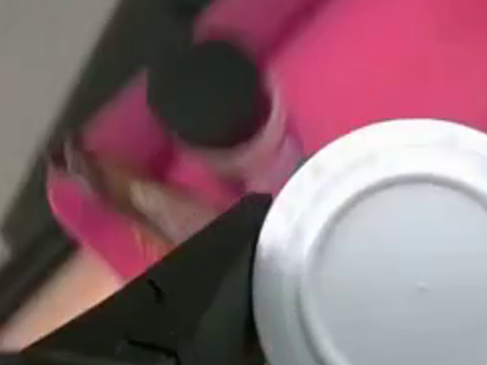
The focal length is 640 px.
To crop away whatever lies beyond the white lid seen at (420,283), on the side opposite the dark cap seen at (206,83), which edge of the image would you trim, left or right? right
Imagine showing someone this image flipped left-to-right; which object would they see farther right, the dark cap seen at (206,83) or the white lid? the dark cap
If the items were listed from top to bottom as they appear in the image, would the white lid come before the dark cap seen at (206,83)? no
